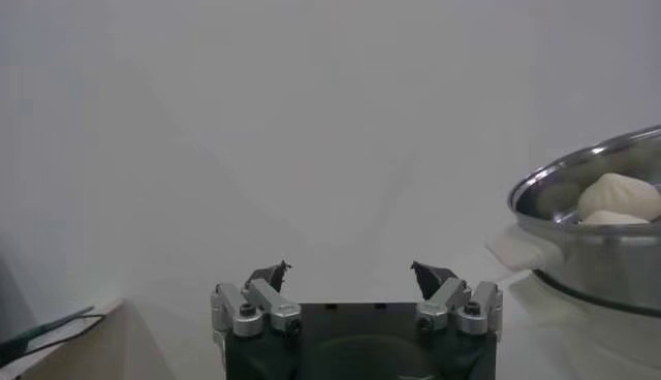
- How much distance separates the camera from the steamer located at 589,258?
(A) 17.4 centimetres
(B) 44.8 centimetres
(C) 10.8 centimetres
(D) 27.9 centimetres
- (D)
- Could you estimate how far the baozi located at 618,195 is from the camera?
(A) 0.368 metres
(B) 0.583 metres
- (A)
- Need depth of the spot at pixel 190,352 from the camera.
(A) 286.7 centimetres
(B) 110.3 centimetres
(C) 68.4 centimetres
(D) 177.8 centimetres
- (C)
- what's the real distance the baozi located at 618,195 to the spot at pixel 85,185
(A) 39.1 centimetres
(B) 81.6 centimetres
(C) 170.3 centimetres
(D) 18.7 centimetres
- (B)
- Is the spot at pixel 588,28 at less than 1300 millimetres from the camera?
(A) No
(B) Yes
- (B)
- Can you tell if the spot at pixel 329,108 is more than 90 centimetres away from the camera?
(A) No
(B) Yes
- (A)
